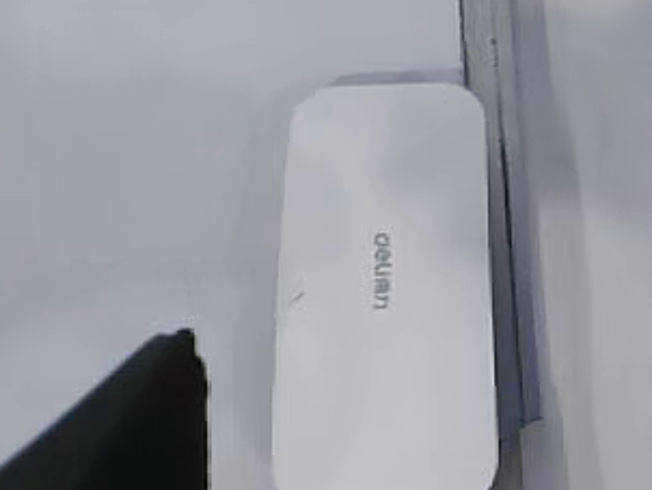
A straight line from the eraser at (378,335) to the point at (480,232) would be four centimetres long.
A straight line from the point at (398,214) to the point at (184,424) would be twenty centimetres long.
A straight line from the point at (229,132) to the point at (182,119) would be two centimetres long.
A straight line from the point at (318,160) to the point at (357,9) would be eight centimetres long.
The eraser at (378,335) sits thirty centimetres from the camera.
